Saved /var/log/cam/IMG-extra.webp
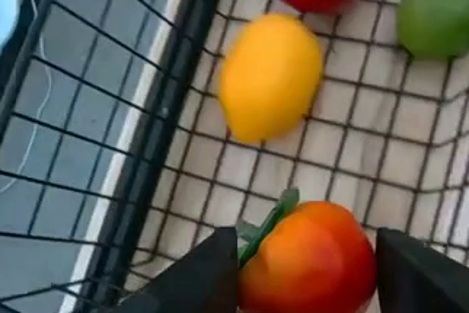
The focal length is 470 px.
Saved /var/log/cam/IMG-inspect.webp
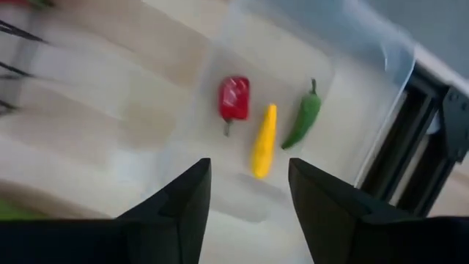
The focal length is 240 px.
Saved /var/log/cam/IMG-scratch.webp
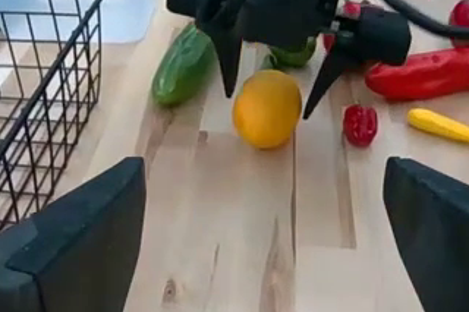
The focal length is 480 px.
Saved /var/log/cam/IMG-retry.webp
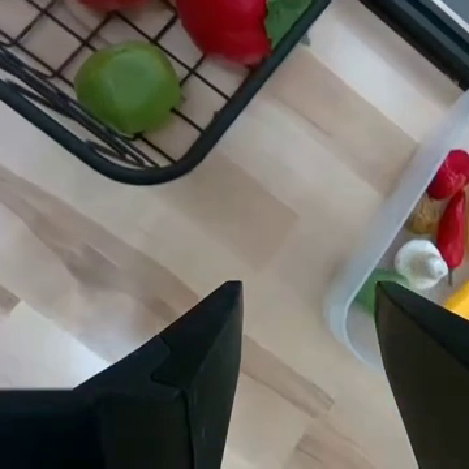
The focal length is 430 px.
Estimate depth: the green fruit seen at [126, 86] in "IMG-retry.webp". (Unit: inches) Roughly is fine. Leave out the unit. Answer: 8
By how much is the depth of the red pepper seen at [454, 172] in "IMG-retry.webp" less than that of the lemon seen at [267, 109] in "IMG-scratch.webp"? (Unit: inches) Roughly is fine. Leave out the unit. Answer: 5
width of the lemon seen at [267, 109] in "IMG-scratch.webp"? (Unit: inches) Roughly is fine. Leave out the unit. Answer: 2
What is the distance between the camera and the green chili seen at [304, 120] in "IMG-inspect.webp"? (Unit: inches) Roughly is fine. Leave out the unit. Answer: 8
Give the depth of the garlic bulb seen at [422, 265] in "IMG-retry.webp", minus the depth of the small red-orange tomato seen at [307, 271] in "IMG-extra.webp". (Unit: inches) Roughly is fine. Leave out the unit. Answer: 6
